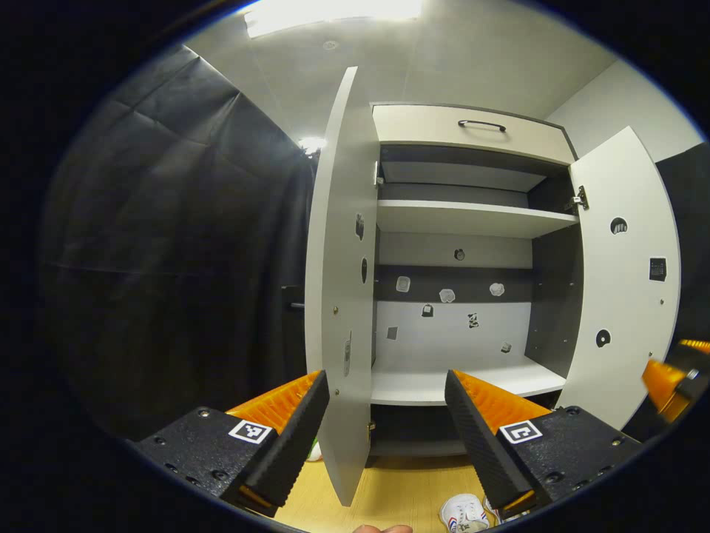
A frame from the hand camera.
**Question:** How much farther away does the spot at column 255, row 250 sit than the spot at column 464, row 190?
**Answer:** 20.0 cm

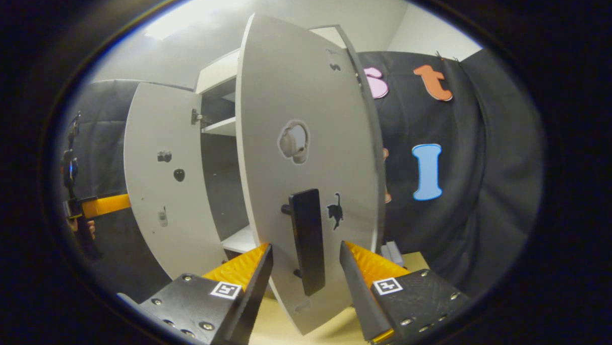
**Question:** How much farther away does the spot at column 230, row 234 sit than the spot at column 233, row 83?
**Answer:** 12.7 cm

